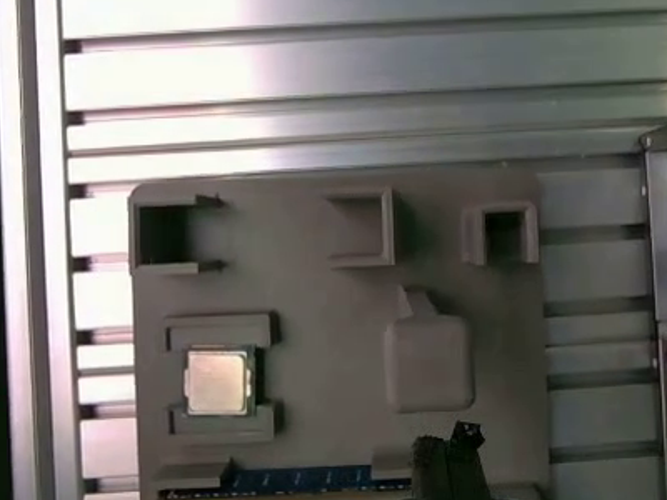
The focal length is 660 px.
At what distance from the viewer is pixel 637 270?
0.350 metres

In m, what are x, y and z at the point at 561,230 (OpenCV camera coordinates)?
(0.126, -0.011, 0.355)

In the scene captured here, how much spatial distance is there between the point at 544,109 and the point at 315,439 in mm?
218

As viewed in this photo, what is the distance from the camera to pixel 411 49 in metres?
0.358

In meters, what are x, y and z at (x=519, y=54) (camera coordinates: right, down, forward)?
(0.103, -0.109, 0.353)

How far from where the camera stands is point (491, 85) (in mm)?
355

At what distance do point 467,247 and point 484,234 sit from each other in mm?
25

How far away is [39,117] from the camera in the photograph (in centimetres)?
38.0

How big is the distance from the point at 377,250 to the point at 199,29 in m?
0.158

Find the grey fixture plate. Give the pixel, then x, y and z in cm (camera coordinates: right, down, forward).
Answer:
(307, 282), at (-1.3, 1.7, 36.1)

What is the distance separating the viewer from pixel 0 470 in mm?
1295

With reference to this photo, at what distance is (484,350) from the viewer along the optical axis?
0.354 metres

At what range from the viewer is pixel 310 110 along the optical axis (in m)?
0.365

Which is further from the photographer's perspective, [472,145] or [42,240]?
[42,240]

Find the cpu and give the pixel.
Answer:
(217, 382)

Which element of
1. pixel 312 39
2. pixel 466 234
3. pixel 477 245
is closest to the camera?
pixel 477 245

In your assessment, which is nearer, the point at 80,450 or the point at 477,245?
the point at 477,245

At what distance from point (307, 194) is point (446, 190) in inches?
2.95

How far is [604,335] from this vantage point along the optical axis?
35.4cm
